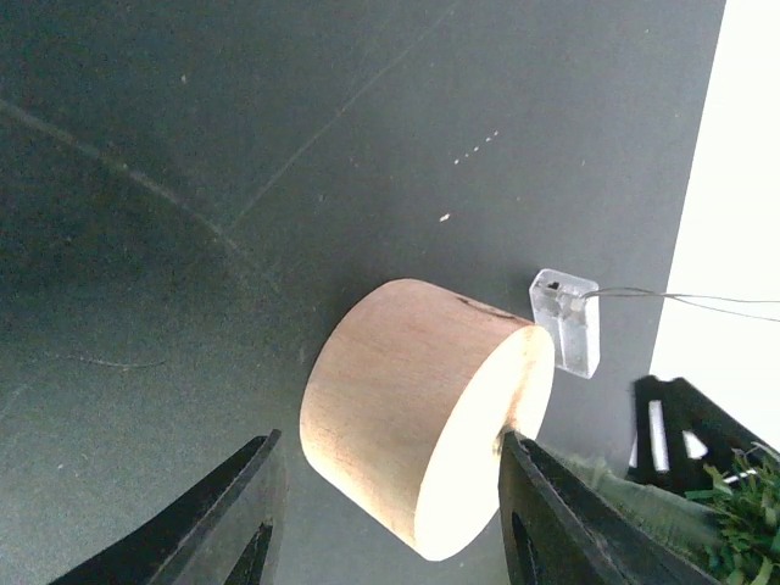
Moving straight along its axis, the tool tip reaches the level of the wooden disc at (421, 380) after 3.6 cm.
